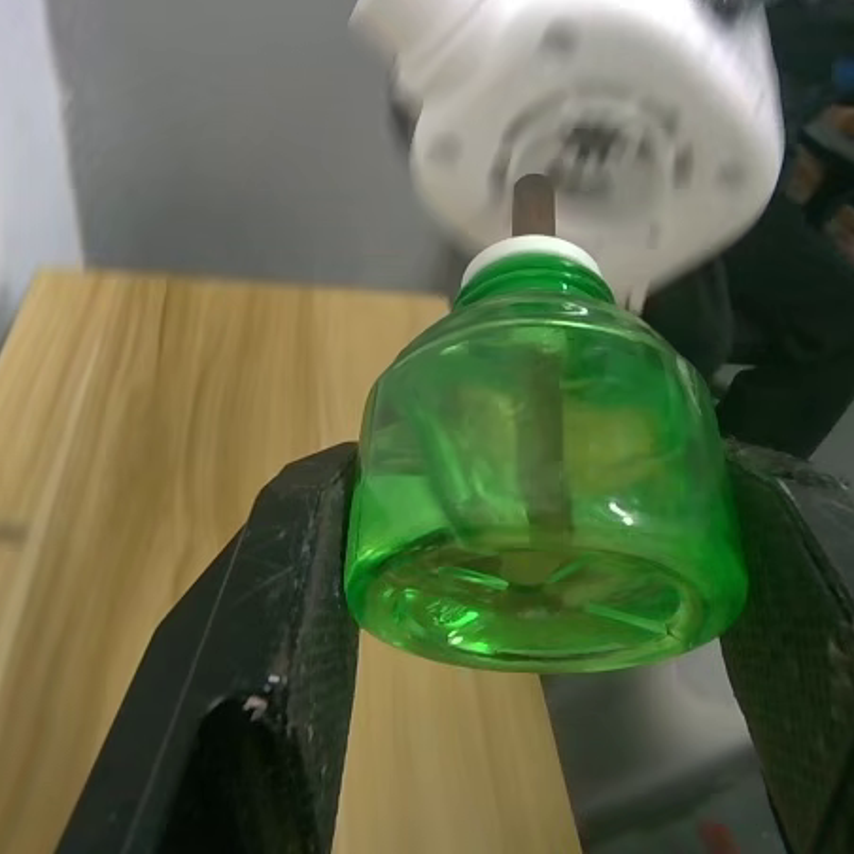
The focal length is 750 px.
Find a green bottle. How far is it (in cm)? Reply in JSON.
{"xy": [541, 528], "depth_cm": 6.8}
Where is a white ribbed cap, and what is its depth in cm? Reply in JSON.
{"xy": [533, 244], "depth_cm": 9.6}
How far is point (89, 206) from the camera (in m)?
0.690
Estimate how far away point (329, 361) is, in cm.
50.6
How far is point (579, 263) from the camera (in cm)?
9.6
